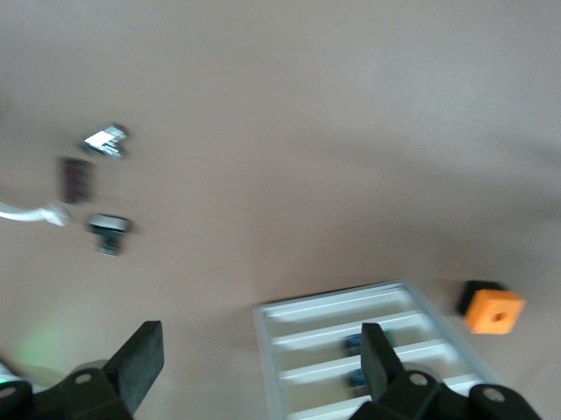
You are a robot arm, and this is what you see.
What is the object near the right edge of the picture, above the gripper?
It is a small block-like object with an orange part and a black part.
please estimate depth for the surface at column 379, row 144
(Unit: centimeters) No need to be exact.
~53 cm
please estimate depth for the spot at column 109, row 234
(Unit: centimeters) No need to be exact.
~50 cm
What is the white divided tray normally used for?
Holding and sorting small items
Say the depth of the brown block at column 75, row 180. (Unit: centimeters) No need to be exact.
~47 cm
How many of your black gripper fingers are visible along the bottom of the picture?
Two of your black gripper fingers are visible.
